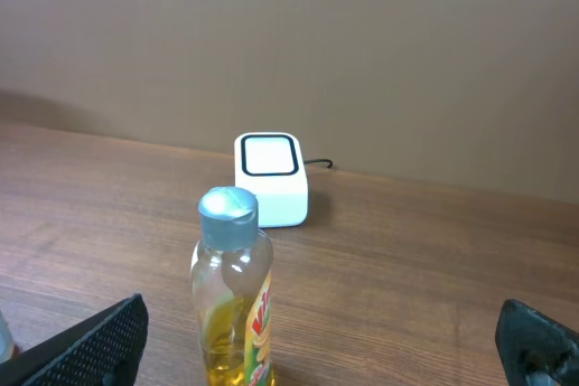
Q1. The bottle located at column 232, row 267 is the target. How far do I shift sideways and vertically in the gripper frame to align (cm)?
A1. You'd move 4.9cm left and 5.1cm down.

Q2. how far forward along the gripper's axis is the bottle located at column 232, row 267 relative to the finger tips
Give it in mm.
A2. The bottle located at column 232, row 267 is 86mm ahead.

